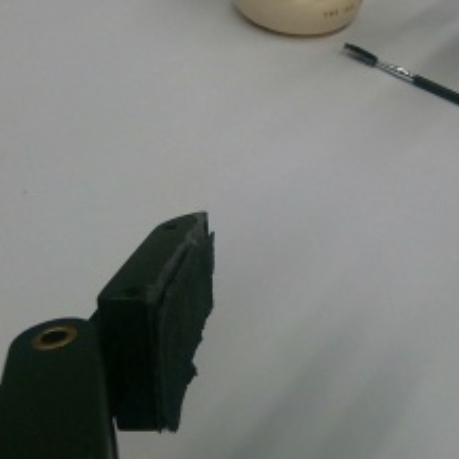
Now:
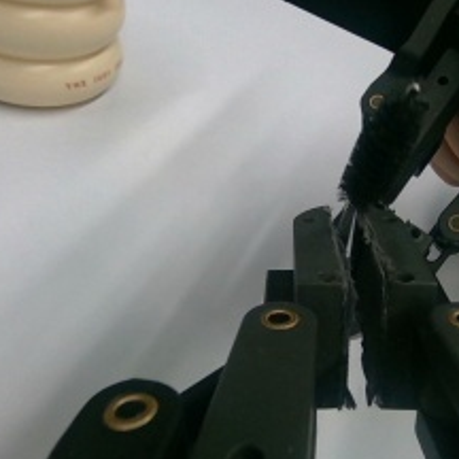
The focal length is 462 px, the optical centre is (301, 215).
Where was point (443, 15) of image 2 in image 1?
out of view
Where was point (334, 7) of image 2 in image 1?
out of view
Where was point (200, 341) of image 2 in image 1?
[430, 208]
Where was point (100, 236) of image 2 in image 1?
[347, 126]
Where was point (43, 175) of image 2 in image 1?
[303, 82]
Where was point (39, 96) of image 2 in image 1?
[301, 24]
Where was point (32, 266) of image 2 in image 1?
[299, 140]
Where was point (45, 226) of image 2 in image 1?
[307, 115]
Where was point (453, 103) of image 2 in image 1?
out of view
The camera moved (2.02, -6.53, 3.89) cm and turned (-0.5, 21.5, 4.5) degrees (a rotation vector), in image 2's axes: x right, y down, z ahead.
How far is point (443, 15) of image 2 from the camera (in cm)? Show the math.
In image 1: out of view, so can't triangulate
Estimated depth: about 14.3 cm
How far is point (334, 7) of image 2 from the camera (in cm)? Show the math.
In image 1: out of view, so can't triangulate
Estimated depth: about 54.7 cm
